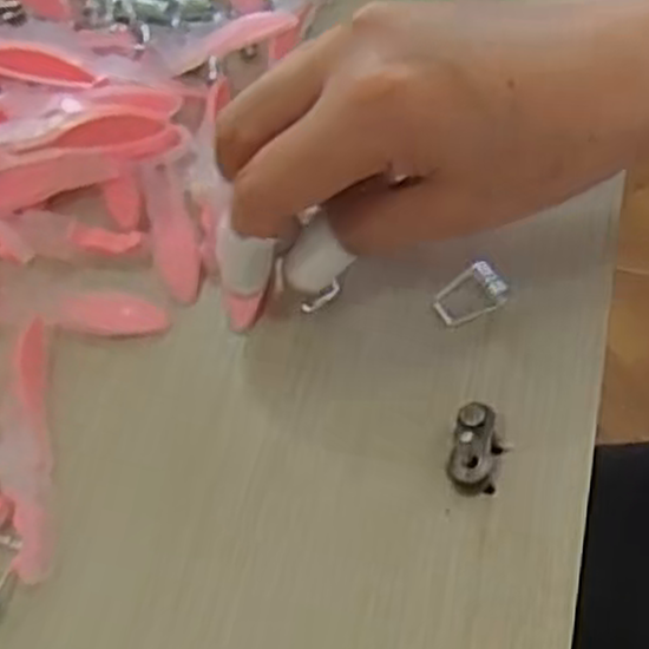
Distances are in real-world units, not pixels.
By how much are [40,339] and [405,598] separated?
5.44 inches

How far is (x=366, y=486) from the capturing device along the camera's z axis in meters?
0.269

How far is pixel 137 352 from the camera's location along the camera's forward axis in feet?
0.986

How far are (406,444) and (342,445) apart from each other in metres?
0.019

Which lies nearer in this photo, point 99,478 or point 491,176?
point 491,176

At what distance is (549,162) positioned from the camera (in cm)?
23.9

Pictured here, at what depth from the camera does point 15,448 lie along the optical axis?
27.8 centimetres

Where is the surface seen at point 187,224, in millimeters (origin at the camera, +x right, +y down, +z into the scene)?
(-45, -33, 319)

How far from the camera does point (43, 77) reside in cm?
33.4

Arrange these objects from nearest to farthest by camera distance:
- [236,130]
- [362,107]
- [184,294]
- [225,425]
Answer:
[362,107] → [236,130] → [225,425] → [184,294]

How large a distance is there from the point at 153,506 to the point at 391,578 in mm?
69

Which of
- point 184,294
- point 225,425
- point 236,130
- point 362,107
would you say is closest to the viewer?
point 362,107

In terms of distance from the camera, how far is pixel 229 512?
10.59 inches

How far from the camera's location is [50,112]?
315 millimetres

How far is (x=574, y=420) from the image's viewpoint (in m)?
0.277

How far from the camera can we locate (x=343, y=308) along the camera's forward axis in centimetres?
30.4

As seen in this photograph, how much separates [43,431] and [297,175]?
10.8 centimetres

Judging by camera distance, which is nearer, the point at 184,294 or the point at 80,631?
the point at 80,631

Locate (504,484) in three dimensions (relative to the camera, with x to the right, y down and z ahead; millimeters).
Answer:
(52, 46, 267)

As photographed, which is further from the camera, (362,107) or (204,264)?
(204,264)

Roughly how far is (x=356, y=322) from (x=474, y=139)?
8.7cm

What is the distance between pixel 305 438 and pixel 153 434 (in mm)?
44

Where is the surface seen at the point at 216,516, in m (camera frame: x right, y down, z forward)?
(-0.029, 0.053, 0.268)
